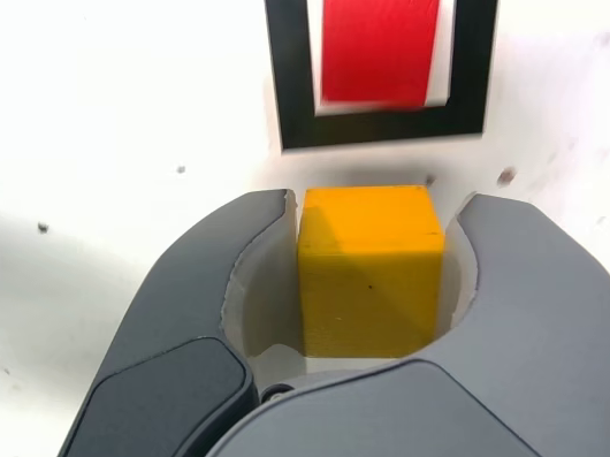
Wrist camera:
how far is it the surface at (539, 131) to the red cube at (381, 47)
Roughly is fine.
Approx. 10 centimeters

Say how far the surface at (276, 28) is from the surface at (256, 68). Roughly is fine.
Approx. 2 centimeters

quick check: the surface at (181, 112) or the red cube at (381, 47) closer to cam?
The red cube at (381, 47)

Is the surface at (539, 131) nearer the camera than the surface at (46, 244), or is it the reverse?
The surface at (539, 131)

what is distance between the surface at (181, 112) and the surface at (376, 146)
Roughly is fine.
Approx. 10 centimeters

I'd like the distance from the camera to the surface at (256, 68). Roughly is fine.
Approx. 20 centimeters

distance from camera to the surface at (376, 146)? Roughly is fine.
Approx. 22 centimeters

